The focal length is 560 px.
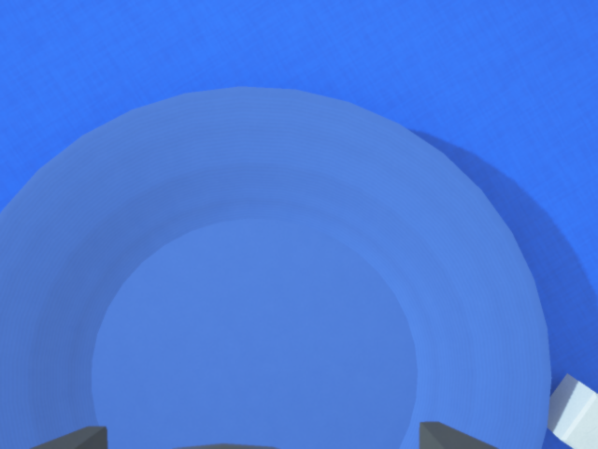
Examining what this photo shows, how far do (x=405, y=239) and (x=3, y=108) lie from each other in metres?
0.164

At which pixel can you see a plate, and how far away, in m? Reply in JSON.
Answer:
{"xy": [263, 285], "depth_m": 0.224}

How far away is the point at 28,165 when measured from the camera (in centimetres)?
22.0

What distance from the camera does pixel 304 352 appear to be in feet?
0.745

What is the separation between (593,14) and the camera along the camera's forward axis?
0.223 meters

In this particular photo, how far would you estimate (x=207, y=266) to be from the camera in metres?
0.222

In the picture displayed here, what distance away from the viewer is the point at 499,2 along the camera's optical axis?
221 millimetres

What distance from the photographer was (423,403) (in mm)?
230

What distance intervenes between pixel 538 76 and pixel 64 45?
186mm

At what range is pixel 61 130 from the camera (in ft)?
0.718

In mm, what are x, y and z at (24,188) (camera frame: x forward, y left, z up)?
(203, 99, 13)

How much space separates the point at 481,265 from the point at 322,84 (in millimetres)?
93

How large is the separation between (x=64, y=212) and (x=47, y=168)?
1.7cm

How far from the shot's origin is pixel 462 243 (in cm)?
21.5

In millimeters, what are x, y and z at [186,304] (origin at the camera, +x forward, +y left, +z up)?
(223, 45, -32)

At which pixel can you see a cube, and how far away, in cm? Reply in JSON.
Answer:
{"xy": [574, 414], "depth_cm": 21.8}

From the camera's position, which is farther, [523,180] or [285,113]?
[523,180]
